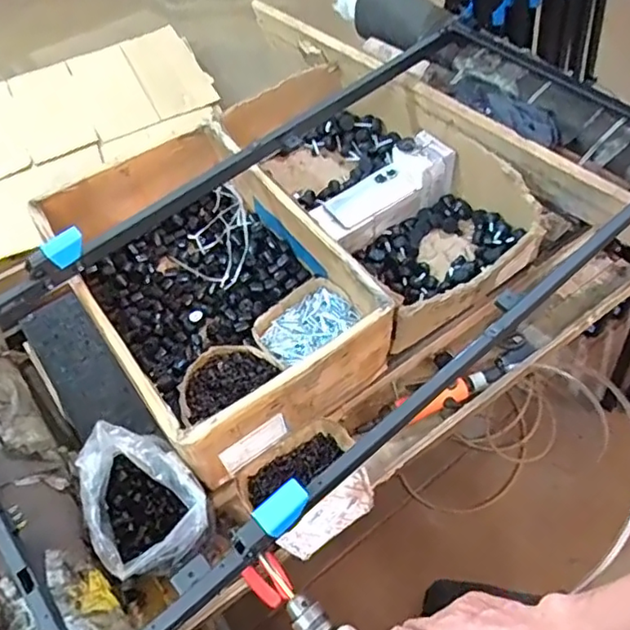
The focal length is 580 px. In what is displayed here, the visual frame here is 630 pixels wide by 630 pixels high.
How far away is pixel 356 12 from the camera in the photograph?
4.346 feet

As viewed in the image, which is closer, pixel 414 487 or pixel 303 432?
pixel 303 432

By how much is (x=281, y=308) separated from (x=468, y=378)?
1.047ft

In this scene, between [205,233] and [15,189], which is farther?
[15,189]

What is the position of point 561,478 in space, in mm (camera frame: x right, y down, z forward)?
(614, 409, 1455)

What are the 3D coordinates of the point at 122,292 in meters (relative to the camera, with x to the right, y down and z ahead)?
(-0.335, -0.039, 1.013)

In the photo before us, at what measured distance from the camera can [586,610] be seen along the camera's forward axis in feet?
1.56

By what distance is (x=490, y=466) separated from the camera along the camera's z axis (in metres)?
1.49

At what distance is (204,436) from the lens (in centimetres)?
70.6

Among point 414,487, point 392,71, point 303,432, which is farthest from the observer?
point 414,487

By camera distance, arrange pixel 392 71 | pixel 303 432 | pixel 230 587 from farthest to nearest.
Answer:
pixel 392 71, pixel 303 432, pixel 230 587

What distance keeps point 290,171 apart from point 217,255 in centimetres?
27.4

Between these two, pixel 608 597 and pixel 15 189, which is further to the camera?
pixel 15 189

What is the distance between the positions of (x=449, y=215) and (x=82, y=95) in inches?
75.19

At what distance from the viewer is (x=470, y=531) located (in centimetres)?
145.9

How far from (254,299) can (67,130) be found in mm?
1677

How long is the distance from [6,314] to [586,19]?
1.70 m

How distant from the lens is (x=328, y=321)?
906 millimetres

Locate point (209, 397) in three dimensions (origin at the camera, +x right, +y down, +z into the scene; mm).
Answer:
(-155, 120, 854)

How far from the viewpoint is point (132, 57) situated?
98.69 inches

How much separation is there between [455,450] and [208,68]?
1850 millimetres

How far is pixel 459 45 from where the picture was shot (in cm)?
111.1

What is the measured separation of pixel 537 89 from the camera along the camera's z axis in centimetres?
103.1
